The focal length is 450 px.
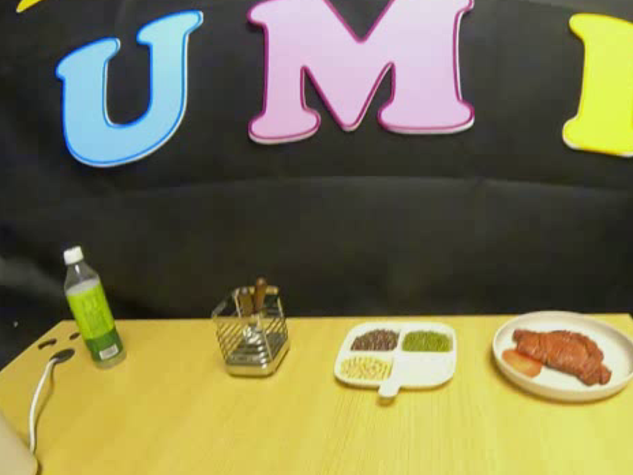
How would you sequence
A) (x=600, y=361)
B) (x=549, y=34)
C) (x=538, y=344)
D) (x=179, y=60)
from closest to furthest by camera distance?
(x=600, y=361), (x=538, y=344), (x=549, y=34), (x=179, y=60)

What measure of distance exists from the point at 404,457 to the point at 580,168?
58.8cm

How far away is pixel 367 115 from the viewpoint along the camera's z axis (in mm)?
694

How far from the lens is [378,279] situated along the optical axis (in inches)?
30.15

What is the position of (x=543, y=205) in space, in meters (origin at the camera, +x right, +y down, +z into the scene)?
(0.367, -0.075, 0.676)

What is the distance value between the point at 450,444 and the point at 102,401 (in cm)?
49.6

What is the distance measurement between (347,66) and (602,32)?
425 mm

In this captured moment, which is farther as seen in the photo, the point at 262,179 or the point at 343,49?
the point at 262,179

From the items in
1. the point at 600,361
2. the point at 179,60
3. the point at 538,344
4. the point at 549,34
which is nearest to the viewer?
the point at 600,361

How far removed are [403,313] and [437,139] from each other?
350mm

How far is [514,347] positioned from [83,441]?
598 mm

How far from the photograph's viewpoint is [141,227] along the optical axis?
828mm

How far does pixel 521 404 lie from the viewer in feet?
1.395

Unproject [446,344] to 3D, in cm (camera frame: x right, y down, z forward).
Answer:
(17.3, 16.3, 56.3)

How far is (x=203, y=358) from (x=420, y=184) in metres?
0.464

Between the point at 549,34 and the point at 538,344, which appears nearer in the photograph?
the point at 538,344

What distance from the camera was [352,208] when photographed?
0.741 m

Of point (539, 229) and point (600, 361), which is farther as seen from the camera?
point (539, 229)

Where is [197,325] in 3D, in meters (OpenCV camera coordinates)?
(-0.229, 0.174, 0.808)

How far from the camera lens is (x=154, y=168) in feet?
2.590

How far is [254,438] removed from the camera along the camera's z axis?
1.467 feet

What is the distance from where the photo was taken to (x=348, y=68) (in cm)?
67.7

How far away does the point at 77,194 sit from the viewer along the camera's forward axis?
33.05 inches
